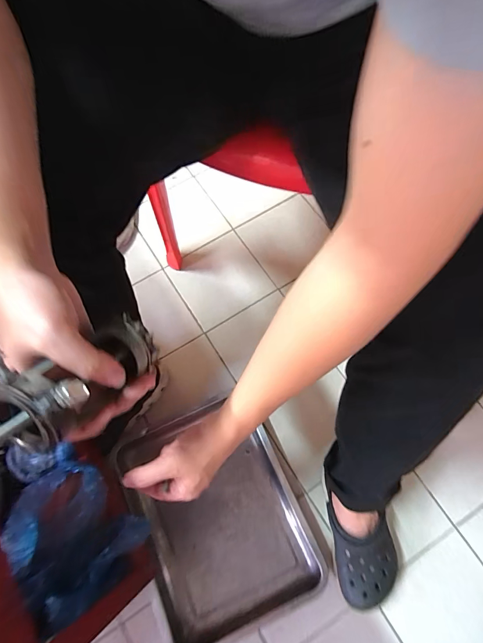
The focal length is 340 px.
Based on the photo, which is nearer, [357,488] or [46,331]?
[46,331]

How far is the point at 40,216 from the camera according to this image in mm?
285

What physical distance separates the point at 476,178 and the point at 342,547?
1.866ft

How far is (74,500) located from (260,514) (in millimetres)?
318

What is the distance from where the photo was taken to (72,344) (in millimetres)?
225

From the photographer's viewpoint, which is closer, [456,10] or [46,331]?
[456,10]

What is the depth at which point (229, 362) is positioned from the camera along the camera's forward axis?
2.452 feet

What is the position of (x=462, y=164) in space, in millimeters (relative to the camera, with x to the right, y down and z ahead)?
(112, -78, 176)

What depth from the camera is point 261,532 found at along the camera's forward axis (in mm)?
596

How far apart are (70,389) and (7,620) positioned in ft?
0.847

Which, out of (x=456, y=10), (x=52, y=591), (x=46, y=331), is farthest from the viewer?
(x=52, y=591)

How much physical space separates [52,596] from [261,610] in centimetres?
32.3

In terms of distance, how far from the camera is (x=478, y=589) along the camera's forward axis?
52.7 cm

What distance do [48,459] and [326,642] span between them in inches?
22.23

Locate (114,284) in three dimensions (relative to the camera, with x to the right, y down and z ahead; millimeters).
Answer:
(-161, -44, 462)

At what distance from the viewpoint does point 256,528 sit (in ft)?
1.965

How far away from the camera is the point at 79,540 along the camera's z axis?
0.488m

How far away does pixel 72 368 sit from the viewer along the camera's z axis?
22.8cm

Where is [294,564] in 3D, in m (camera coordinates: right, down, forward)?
(0.098, 0.442, 0.573)

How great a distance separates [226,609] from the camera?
21.40 inches

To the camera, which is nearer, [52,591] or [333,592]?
[52,591]

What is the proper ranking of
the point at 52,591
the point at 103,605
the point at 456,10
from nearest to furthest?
1. the point at 456,10
2. the point at 103,605
3. the point at 52,591

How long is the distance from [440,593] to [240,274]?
74.3cm
